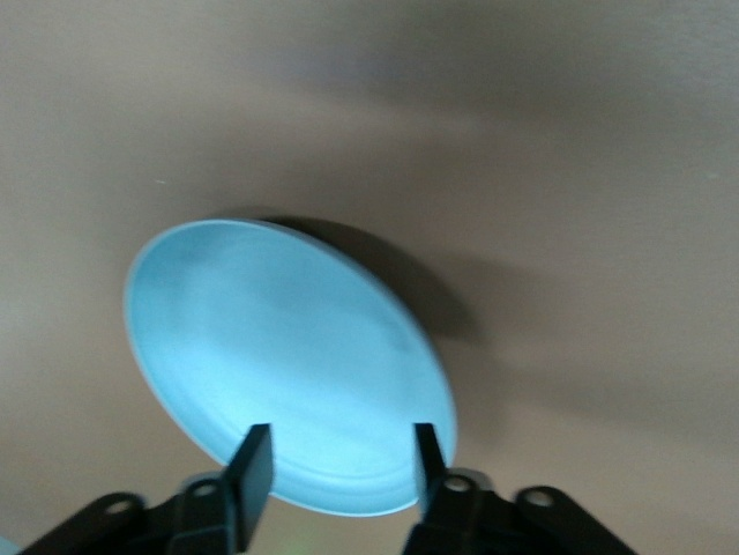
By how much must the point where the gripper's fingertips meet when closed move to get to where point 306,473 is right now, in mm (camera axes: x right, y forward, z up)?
(-33, 133, -69)

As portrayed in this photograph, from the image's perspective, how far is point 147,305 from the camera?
10.33 inches

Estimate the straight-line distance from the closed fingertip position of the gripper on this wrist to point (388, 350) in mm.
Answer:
76

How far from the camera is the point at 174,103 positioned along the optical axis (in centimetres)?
21.4

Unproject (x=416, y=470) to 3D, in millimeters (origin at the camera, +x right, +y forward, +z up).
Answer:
(14, 140, -60)

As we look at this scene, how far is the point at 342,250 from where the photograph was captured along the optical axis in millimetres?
217

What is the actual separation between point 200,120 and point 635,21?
0.594 ft

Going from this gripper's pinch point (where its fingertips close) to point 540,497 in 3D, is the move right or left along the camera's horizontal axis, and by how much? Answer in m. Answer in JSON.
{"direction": "right", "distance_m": 0.051}

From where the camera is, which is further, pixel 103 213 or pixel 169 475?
pixel 169 475

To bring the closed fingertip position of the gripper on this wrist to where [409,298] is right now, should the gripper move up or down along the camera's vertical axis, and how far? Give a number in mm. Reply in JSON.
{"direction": "up", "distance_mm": 50}

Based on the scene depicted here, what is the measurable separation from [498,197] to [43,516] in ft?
2.57

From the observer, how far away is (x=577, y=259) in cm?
17.6

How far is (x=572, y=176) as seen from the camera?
163 mm

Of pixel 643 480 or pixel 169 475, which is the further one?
pixel 169 475

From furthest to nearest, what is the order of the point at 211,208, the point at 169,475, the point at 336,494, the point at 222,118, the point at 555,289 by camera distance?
1. the point at 169,475
2. the point at 336,494
3. the point at 211,208
4. the point at 222,118
5. the point at 555,289

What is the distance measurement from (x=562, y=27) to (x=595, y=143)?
0.04 m

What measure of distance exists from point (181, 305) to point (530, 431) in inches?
8.24

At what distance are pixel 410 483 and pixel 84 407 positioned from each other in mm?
327

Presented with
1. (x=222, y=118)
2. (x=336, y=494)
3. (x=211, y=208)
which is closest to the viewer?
(x=222, y=118)

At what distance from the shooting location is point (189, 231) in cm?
22.0

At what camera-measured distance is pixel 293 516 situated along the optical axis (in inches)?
14.27

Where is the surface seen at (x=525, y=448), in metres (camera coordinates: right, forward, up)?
(0.080, 0.232, -0.088)

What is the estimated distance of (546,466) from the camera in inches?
9.18

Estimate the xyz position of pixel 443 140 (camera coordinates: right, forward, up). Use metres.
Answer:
(0.028, 0.174, 0.054)

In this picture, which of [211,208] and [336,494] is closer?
[211,208]

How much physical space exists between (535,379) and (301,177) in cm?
14.5

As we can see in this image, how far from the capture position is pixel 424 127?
0.17m
